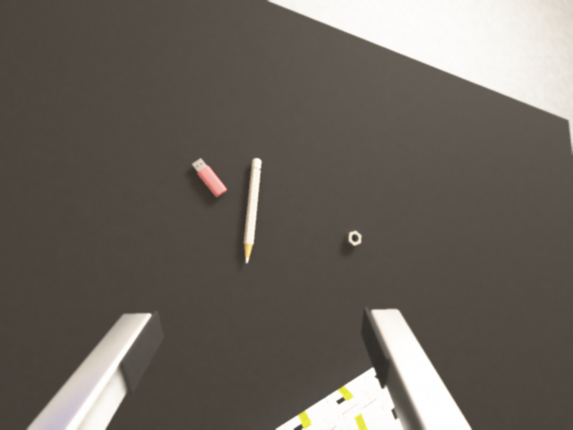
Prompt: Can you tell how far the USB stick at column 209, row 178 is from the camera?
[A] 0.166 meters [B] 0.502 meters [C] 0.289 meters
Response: C

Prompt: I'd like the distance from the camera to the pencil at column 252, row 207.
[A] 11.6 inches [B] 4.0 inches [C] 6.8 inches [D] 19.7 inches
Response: A

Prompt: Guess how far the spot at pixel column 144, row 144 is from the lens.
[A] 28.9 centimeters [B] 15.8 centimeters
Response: A

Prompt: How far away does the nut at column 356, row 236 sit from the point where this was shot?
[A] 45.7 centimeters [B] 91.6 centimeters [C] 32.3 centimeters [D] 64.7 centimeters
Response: C

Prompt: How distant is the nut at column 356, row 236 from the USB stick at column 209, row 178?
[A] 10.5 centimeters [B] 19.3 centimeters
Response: B

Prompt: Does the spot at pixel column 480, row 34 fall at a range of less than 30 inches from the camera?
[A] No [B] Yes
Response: A

